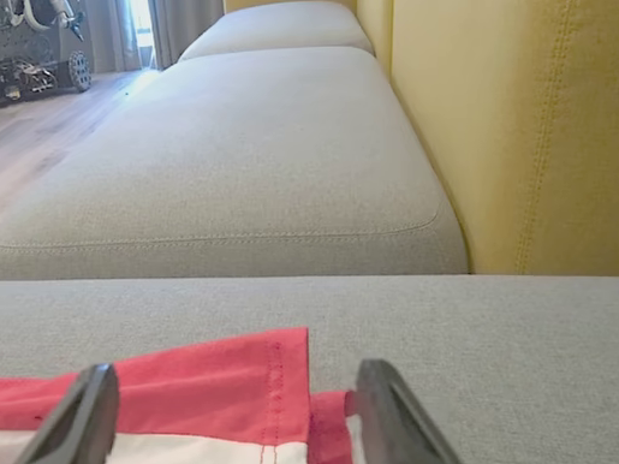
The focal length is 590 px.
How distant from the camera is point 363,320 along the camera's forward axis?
0.393 meters

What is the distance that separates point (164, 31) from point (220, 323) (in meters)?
3.719

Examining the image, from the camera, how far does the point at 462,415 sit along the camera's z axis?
0.989 feet

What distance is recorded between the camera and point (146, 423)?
22.7 centimetres

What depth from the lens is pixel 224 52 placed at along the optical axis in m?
1.730

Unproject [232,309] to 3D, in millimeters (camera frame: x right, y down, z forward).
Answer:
(-54, 54, 413)

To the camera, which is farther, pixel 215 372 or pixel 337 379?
pixel 337 379

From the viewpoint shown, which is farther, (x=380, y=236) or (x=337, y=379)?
(x=380, y=236)

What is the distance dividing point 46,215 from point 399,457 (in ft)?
2.239

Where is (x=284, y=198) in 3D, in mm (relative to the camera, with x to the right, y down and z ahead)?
(-29, -36, 679)

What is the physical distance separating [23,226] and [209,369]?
1.695 ft

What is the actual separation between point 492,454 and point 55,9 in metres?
3.603

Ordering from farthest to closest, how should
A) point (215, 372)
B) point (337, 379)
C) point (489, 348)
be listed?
point (489, 348), point (337, 379), point (215, 372)

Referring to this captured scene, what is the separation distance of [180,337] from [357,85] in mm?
873

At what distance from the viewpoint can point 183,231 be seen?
64.8 cm

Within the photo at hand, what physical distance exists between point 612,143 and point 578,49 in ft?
0.272

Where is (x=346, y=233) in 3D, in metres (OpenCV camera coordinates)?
(0.038, 0.003, 0.645)

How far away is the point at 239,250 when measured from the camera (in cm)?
63.9

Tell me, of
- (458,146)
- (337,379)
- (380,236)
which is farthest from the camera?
(458,146)

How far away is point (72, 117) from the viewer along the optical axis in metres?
2.800

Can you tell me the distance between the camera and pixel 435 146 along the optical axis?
2.916 feet

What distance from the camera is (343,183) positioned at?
0.709m
